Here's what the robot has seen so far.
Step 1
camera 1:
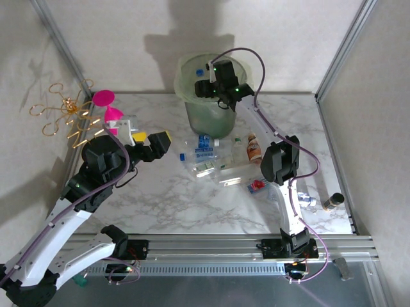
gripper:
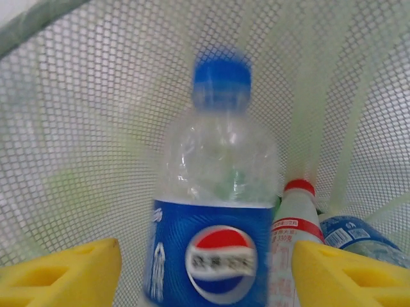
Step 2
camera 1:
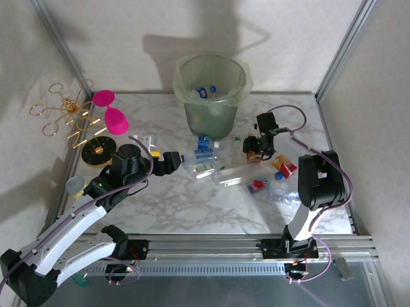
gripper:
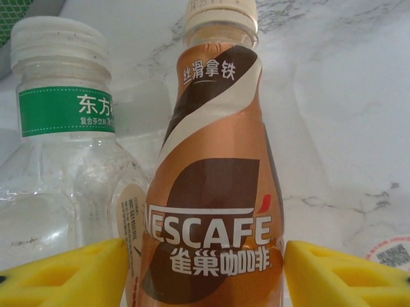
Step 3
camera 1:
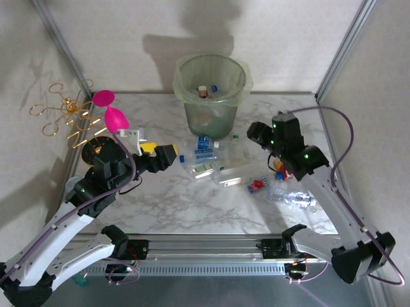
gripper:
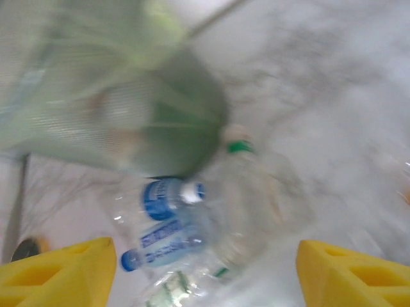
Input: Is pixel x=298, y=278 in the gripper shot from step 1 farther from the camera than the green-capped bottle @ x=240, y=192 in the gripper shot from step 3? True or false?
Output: False
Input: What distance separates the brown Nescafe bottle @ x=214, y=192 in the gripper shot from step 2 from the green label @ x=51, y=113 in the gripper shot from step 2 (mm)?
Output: 74
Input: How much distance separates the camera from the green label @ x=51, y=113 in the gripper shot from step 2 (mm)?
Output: 101
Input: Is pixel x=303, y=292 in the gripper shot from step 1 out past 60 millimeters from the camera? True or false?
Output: True
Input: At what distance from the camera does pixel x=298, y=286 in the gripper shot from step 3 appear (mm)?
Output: 299
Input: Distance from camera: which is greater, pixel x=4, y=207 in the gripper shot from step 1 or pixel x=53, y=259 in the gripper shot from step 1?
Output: pixel x=4, y=207 in the gripper shot from step 1
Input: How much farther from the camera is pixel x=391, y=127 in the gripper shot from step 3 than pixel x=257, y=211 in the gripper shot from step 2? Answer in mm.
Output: 210
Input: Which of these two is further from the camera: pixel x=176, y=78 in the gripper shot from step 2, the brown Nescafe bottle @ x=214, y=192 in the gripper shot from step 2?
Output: pixel x=176, y=78 in the gripper shot from step 2
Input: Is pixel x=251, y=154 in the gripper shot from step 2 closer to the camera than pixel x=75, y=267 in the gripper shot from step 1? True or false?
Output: False
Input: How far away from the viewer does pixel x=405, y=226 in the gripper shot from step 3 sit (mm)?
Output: 262
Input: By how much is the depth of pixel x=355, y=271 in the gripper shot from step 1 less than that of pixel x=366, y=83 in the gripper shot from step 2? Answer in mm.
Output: 50
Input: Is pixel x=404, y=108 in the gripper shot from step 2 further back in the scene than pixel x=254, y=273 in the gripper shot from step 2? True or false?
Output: True
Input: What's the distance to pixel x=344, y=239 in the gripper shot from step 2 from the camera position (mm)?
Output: 126
